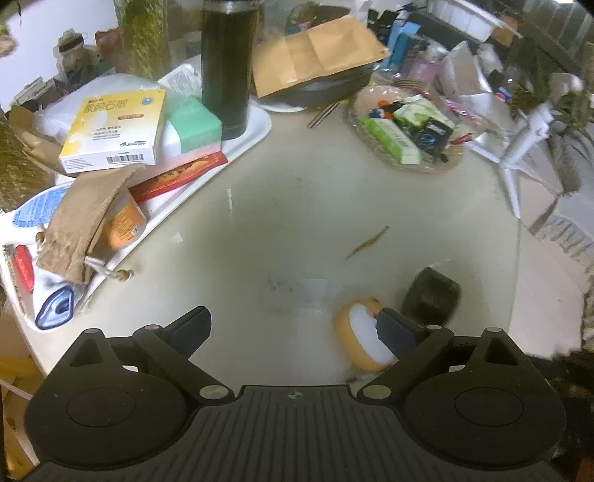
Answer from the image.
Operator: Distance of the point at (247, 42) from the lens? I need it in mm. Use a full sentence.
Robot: The distance from the camera to the point at (247, 42) is 251mm.
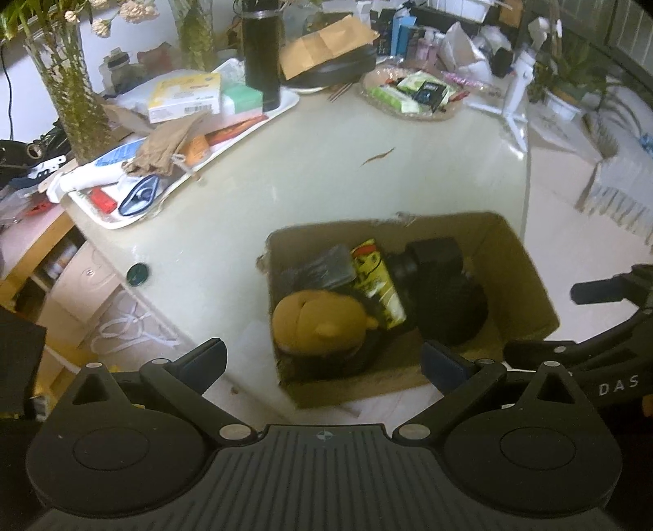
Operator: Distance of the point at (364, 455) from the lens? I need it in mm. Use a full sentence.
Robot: The distance from the camera to the point at (364, 455) is 53mm.
